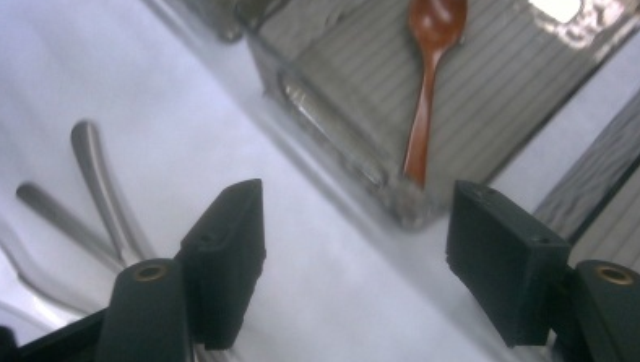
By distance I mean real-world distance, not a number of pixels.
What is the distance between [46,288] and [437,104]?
28.3cm

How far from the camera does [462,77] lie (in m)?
0.249

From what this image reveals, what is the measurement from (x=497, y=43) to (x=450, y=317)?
0.195 metres

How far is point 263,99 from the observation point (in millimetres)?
254

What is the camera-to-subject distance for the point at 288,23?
22.7cm

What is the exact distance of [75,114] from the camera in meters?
0.257

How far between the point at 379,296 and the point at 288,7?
7.28 inches

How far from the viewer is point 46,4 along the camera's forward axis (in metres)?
0.284

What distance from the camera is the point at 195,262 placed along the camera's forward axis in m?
0.068

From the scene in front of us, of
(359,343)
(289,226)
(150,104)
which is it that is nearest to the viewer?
(359,343)

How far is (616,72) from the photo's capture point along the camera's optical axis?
246 mm

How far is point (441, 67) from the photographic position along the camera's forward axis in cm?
25.1

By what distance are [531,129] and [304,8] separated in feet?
0.565

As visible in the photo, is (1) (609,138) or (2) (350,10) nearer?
(1) (609,138)

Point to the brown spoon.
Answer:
[426,91]

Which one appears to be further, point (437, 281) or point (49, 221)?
point (49, 221)

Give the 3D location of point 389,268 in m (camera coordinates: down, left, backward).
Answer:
(0.054, -0.043, -0.218)

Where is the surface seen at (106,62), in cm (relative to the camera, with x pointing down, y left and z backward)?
(-9.0, 16.2, -26.8)
